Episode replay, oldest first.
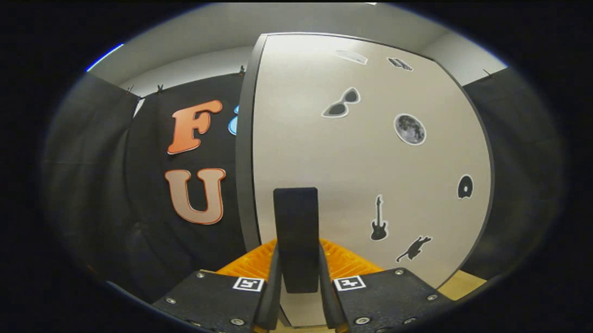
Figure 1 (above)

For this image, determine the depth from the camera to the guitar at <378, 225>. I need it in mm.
154 mm from the camera.
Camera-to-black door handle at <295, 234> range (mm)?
It's 121 mm away.
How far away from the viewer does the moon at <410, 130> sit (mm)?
167 mm or so.
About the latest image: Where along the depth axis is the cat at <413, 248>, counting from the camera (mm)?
It's 154 mm away.
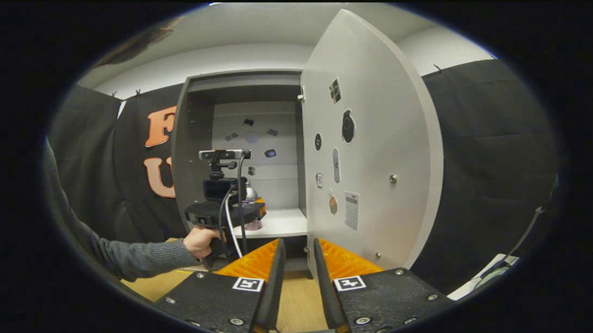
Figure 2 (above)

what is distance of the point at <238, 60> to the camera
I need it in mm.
The point at <238, 60> sits about 1118 mm away.
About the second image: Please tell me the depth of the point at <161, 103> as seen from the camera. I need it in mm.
Close to 750 mm.
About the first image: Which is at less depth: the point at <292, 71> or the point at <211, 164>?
The point at <292, 71>, it seems.
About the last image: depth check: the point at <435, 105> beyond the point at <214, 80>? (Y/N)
Y
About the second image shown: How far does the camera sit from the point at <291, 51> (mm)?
Depth: 1243 mm.
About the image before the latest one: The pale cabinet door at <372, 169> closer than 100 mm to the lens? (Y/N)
N
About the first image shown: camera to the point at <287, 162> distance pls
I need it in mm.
Maybe 152 mm.
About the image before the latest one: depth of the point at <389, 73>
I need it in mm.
187 mm or so.
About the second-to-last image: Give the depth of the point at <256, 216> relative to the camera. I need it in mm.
Estimated at 139 mm.
